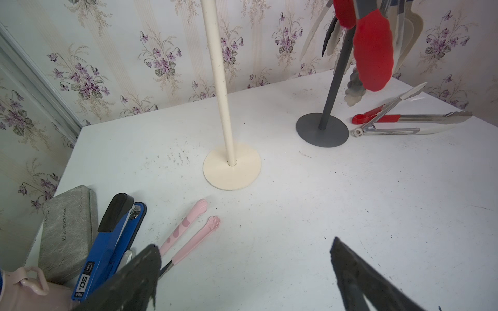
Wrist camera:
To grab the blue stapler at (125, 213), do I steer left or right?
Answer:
With respect to the fingers, the blue stapler at (125, 213) is located on the left.
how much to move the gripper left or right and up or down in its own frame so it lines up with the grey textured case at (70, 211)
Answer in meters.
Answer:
The sideways and vertical offset from the gripper's axis to the grey textured case at (70, 211) is 0.327 meters left and 0.148 meters down.
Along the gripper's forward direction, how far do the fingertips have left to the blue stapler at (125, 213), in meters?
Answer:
In the gripper's forward direction, the gap from the tips to the blue stapler at (125, 213) measures 0.170 meters.
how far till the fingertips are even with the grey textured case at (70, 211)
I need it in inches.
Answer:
Counting only the direction the gripper points, the grey textured case at (70, 211) is ahead of the jaw tips by 7.2 inches.
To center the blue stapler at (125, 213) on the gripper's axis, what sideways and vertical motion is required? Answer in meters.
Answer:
The sideways and vertical offset from the gripper's axis to the blue stapler at (125, 213) is 0.214 meters left and 0.141 meters down.
